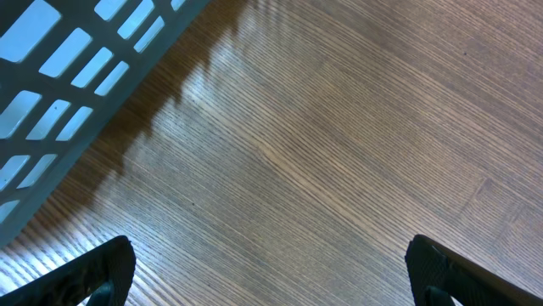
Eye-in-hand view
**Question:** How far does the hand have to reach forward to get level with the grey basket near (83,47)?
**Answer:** Around 7.5 cm.

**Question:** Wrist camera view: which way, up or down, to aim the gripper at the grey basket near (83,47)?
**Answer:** Up.

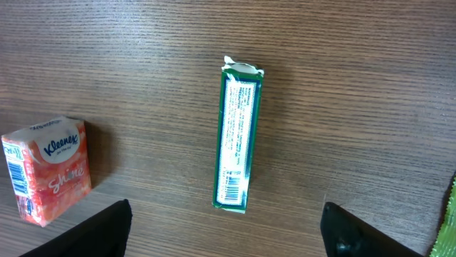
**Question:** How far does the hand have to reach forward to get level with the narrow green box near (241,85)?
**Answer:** Around 5.0 cm.

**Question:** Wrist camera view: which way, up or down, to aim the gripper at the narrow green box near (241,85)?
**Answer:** Up.

